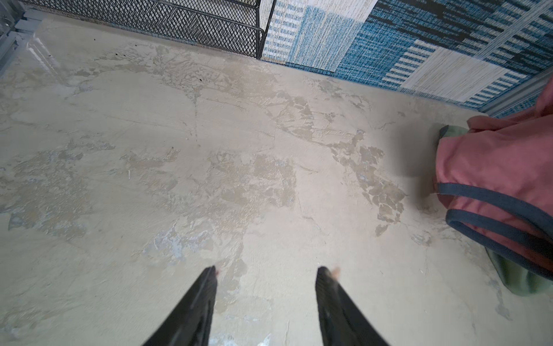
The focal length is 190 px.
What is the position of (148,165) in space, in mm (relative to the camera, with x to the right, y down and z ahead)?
(-164, -3, 271)

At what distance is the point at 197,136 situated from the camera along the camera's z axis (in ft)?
1.02

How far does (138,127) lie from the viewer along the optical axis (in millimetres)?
289

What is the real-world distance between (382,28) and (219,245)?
1.665 feet

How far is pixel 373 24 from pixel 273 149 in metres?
0.33

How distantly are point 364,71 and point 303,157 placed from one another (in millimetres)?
321

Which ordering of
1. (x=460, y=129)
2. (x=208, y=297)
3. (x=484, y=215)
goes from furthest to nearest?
(x=460, y=129) > (x=484, y=215) > (x=208, y=297)

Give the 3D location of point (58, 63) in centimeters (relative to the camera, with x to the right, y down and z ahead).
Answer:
(-31.9, -14.9, 29.7)

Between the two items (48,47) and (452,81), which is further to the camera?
(452,81)

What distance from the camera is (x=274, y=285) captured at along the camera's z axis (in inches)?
9.92

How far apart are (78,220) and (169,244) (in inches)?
4.11

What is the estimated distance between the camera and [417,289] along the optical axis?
0.996 feet

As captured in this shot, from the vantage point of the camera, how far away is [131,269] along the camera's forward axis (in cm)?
22.0

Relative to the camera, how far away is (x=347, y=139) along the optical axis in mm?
395

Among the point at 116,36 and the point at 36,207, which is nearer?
the point at 36,207

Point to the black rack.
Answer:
(179, 26)

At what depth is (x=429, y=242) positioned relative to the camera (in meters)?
0.35

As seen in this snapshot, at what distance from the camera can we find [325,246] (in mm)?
292
